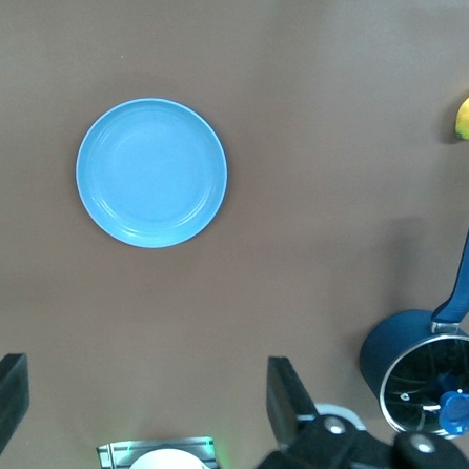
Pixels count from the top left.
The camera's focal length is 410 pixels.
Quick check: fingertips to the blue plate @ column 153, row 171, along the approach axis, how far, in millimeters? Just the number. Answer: 402
